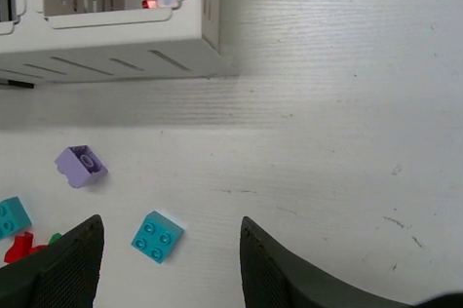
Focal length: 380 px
Drawing a vertical line through the purple lego @ <79, 164>, how many of the light blue brick @ <157, 239> and the purple lego @ <79, 164> lie strictly to its left in the picture: none or one?
(A) one (B) none
Answer: B
After turning this image 90 degrees to the right, is the purple lego @ <79, 164> in the top or bottom half?
(A) bottom (B) top
Answer: B
Suppose a half-photo thumbnail must exclude the light blue brick @ <157, 239>. Which half, right or left, should it show?
(A) right (B) left
Answer: A
